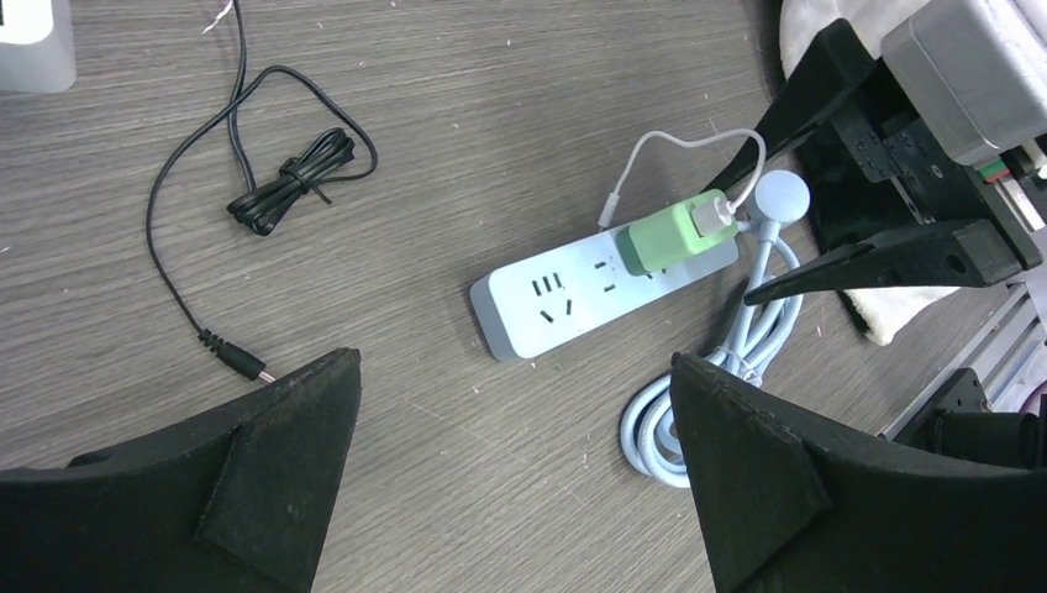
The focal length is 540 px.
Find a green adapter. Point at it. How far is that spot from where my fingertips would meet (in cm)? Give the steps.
Where the fingertips would meet: pixel (514, 364), depth ≈ 14.9 cm
Green adapter: pixel (663, 240), depth ≈ 26.0 cm
Forward = object depth - fingertip depth = 26.0 - 14.9 = 11.1 cm
Right of the fingertips ≈ 7.1 cm
Down from the fingertips ≈ -4.7 cm
Straight-line distance = sqrt(forward^2 + right^2 + down^2) = sqrt(11.1^2 + 7.1^2 + (-4.7)^2) = 14.0 cm
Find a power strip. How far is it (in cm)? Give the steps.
Position in the image: (564, 290)
Opposite edges: (586, 239), (621, 315)
Apparent span = sqrt((621 - 586)^2 + (315 - 239)^2) = 84 px
Real span ≈ 4.3 cm
Distance from the camera = focal length * real span / apparent span = 540 * 4.3 / 84 = 27.6 cm
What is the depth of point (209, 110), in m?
0.223
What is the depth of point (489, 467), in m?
0.253
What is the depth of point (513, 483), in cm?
25.7
